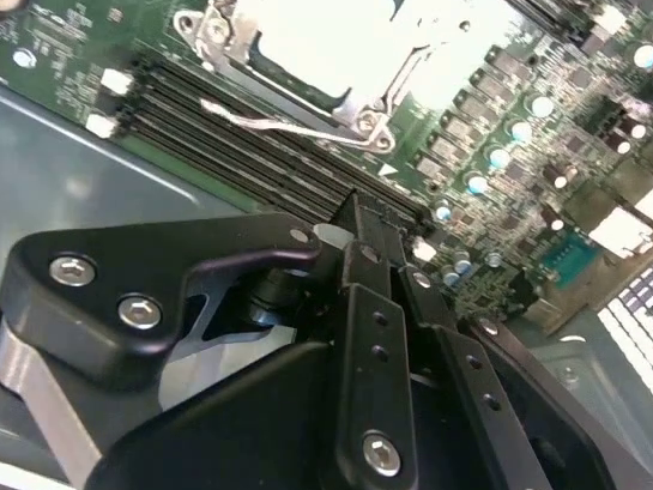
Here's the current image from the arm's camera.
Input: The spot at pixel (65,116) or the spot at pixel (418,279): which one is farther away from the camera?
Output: spot at pixel (65,116)
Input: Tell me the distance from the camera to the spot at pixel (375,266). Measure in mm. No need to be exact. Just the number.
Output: 122
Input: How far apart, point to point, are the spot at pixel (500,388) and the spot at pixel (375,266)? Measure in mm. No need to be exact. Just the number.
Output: 43
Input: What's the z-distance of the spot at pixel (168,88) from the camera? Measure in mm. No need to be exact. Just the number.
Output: 199
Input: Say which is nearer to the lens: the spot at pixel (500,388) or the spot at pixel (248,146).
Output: spot at pixel (500,388)
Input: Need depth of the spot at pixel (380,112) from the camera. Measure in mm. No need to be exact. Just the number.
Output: 201
